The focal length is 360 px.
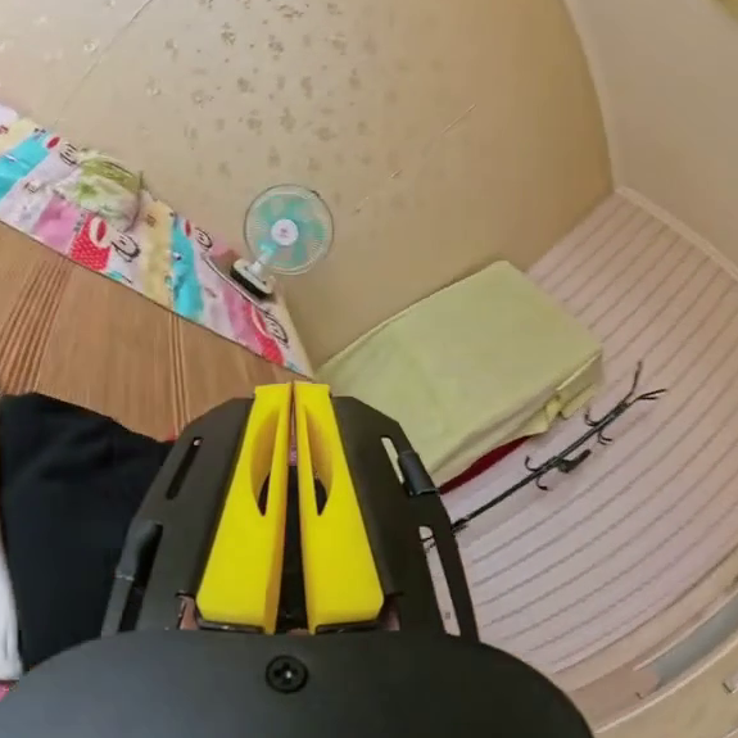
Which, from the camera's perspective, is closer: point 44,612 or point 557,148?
point 44,612

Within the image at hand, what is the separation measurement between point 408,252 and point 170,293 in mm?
1686

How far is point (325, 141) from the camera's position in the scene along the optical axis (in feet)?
5.529

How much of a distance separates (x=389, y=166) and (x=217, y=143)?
0.958m

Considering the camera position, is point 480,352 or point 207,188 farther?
point 480,352

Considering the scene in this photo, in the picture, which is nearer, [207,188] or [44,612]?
[44,612]

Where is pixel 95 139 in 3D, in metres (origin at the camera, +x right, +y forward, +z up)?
(-1.181, 1.147, 1.112)

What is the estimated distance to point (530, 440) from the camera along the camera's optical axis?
2.575 meters

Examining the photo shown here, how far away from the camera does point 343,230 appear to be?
2.079 metres

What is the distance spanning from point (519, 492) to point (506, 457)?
0.897 ft

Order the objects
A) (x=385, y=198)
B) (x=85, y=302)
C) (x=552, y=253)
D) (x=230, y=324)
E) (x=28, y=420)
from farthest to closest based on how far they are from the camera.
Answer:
(x=552, y=253), (x=385, y=198), (x=230, y=324), (x=85, y=302), (x=28, y=420)

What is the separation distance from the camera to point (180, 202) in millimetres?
1554

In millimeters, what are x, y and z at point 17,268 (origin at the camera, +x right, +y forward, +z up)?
(-797, 554, 259)

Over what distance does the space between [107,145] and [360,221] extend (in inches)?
56.71

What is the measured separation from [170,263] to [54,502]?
3.782ft

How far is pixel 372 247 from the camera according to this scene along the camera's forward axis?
7.371 ft

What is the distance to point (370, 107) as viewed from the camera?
1.649 metres

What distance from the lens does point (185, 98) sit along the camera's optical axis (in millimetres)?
1246

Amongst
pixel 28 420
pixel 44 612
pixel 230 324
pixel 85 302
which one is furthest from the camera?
pixel 230 324

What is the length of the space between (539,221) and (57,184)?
121.37 inches

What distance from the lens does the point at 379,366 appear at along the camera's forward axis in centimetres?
266.7

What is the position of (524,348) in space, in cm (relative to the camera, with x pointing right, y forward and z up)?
(108.4, 243.7, 14.9)

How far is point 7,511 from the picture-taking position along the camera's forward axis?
24.2cm
